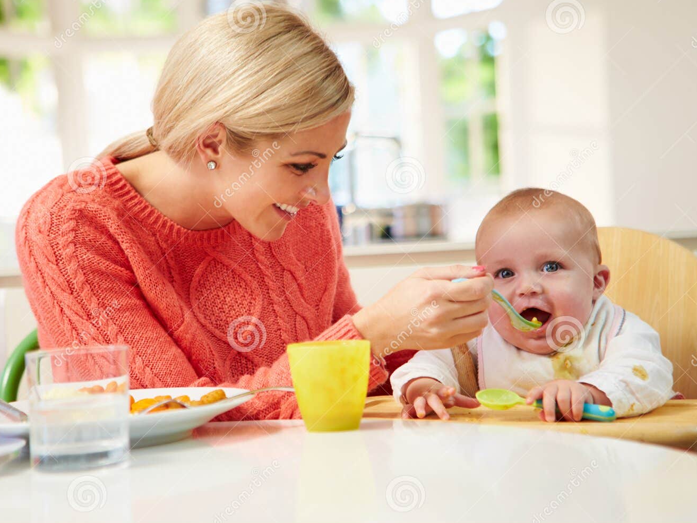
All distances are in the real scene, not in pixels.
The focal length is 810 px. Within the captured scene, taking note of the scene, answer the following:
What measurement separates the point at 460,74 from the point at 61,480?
17.4ft

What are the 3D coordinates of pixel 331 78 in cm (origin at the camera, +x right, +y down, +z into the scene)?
(-3, -30, 133)

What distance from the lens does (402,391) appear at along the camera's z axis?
3.81 ft

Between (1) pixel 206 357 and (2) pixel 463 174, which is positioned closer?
(1) pixel 206 357

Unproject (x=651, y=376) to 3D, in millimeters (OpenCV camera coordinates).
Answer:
(403, 153, 1088)

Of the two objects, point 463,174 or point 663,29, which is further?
point 463,174

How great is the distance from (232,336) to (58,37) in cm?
464

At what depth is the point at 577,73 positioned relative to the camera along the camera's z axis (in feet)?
16.2

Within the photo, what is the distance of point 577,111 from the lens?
16.2 feet

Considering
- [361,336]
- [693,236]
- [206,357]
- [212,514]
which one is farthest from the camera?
[693,236]

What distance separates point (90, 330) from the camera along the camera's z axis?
1218 mm

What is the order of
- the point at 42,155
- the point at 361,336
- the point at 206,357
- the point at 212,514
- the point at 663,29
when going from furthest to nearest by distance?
1. the point at 42,155
2. the point at 663,29
3. the point at 206,357
4. the point at 361,336
5. the point at 212,514

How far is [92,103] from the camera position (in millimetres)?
5544

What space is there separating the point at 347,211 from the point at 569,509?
2991 mm

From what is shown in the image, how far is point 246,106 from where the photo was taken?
4.32 ft

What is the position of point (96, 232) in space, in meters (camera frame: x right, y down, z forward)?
(-0.42, -0.05, 1.32)

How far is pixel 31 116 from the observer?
5377 millimetres

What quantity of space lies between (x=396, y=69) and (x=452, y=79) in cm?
40

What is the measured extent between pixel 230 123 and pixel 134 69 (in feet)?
15.1

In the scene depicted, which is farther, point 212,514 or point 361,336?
point 361,336

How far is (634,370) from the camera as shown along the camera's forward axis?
109 centimetres

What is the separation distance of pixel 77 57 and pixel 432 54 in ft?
8.06

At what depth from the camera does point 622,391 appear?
3.44 feet
